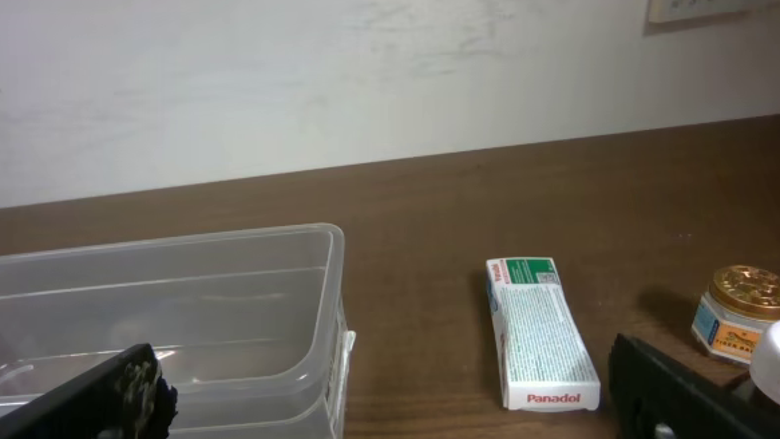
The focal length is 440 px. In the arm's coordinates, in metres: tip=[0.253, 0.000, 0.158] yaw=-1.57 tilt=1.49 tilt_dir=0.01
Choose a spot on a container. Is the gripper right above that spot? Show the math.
Container: pixel (749, 297)
Spot straight below the gripper: below the picture
Gap right in the picture ≈ 0.208 m
Gap up in the picture ≈ 0.130 m
Picture right, in the arm's axes = (cos(yaw), sin(yaw)) = (cos(-1.57), sin(-1.57)) = (0.001, -1.000)
Picture up, in the arm's axes = (-sin(yaw), cos(yaw)) = (1.000, 0.001)
Move = gap right × picture right + gap up × picture up = 0.208 × (0.001, -1.000) + 0.130 × (1.000, 0.001) = (0.130, -0.208) m
Goal = tip + move = (0.253, 0.000) + (0.130, -0.208) = (0.383, -0.208) m
Distance to move = √(0.130² + (-0.208)²) = 0.245 m
Lined up (within 0.02 m)? 0.245 ≥ 0.02, so no
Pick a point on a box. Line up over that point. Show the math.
Box: pixel (550, 382)
Spot straight below the gripper: below the picture
Gap right in the picture ≈ 0.087 m
Gap up in the picture ≈ 0.103 m
Picture right, in the arm's axes = (cos(yaw), sin(yaw)) = (cos(-1.57), sin(-1.57)) = (0.001, -1.000)
Picture up, in the arm's axes = (-sin(yaw), cos(yaw)) = (1.000, 0.001)
Move = gap right × picture right + gap up × picture up = 0.087 × (0.001, -1.000) + 0.103 × (1.000, 0.001) = (0.103, -0.087) m
Goal = tip + move = (0.253, 0.000) + (0.103, -0.087) = (0.356, -0.087) m
Distance to move = √(0.103² + (-0.087)²) = 0.135 m
Lined up before the move (within 0.02 m)? 0.135 ≥ 0.02, so no
